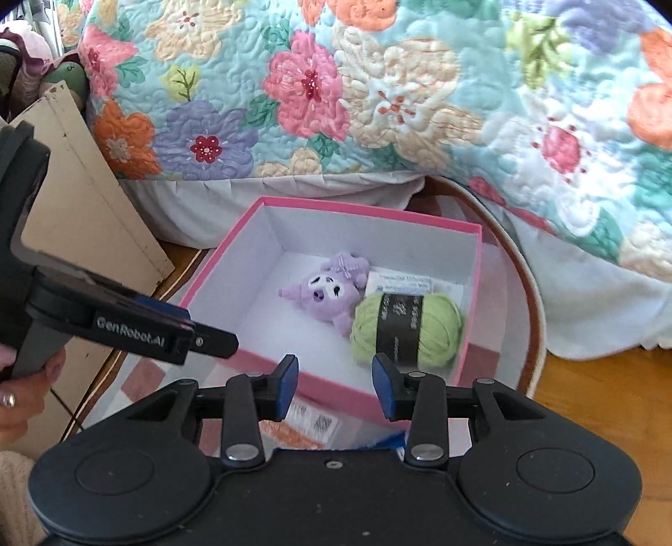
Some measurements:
- how far pixel 69,234 from pixel 318,294
(in inches)
- Looks like 14.5 inches.
- How much distance separates the camera from pixel 560,146? (in inches)
- Close to 7.7 inches.
- Where along the depth axis is pixel 82,242, counting from the camera? (in inches)
- The camera is 13.4 inches from pixel 82,242.
